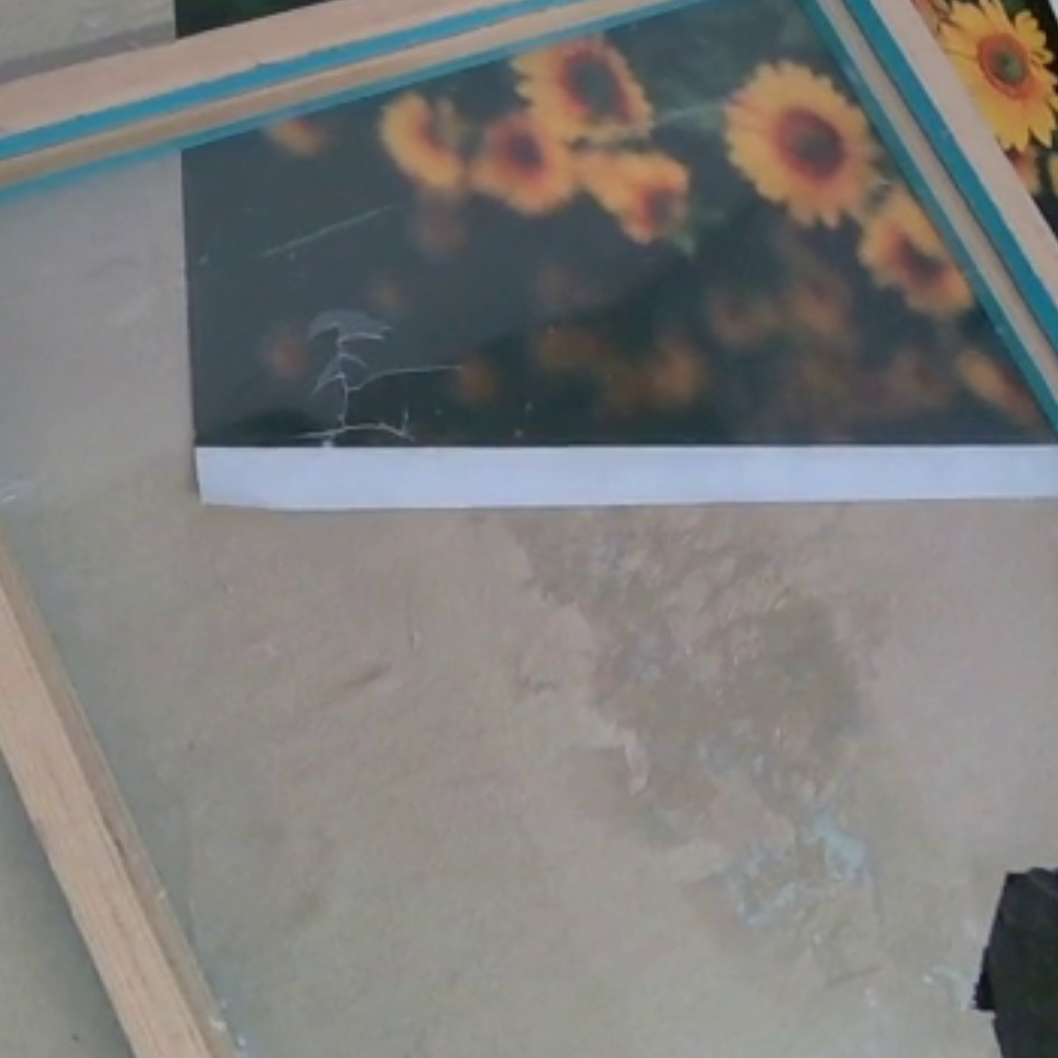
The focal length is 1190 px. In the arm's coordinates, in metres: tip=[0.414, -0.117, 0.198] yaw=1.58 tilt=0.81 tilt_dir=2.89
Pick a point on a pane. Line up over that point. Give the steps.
Pane: at (587, 841)
Going straight down, the gripper lands at: (232, 937)
Error right in the picture ~ 0.086 m
Error up in the picture ~ 0.021 m
Picture right, in the arm's axes = (cos(yaw), sin(yaw)) = (cos(1.58), sin(1.58)) = (-0.009, 1.000)
Picture up, in the arm's axes = (-sin(yaw), cos(yaw)) = (-1.000, -0.009)
Move = error right * picture right + error up * picture up = 0.086 * (-0.009, 1.000) + 0.021 * (-1.000, -0.009) = (-0.022, 0.086) m
Goal = tip + move = (0.414, -0.117) + (-0.022, 0.086) = (0.392, -0.031) m
Length of the move = sqrt((-0.022)**2 + 0.086**2) = 0.089 m
Lined up already (within 0.02 m)? 0.089 >= 0.02, so no
